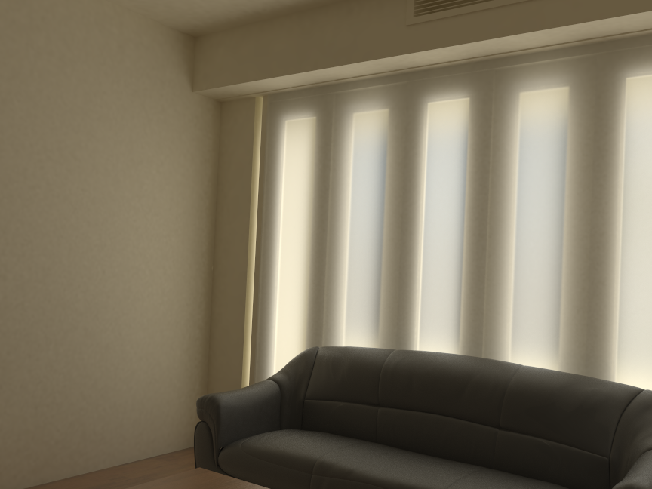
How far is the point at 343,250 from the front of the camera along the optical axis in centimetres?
435

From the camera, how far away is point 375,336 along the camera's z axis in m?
4.18

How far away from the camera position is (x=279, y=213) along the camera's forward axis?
4.68m

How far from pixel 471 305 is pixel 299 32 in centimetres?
204

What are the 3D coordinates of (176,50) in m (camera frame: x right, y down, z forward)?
(-1.06, -1.37, 4.73)

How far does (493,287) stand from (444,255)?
347 millimetres

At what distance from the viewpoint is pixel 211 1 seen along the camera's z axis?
4.20m

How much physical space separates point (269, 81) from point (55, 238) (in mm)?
1717

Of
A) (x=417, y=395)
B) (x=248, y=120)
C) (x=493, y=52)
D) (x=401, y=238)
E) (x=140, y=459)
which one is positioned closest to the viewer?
(x=417, y=395)

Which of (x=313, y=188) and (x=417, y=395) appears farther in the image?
(x=313, y=188)

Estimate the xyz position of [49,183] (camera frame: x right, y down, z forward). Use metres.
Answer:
(-1.64, -0.36, 3.93)

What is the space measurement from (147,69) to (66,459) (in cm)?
258

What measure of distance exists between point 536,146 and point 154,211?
2.51 meters

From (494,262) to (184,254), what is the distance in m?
2.23

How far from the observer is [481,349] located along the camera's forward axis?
12.4 ft

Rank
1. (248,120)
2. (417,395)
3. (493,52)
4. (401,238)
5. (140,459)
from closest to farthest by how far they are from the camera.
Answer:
1. (417,395)
2. (493,52)
3. (401,238)
4. (140,459)
5. (248,120)

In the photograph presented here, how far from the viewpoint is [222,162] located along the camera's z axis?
5058 mm

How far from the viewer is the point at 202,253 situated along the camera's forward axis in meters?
4.96

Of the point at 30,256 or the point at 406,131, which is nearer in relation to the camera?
the point at 30,256

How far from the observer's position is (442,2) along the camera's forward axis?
3.94 m

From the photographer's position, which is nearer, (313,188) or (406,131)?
(406,131)

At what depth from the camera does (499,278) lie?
12.3 feet

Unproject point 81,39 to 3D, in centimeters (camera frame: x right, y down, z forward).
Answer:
(-150, -126, 410)
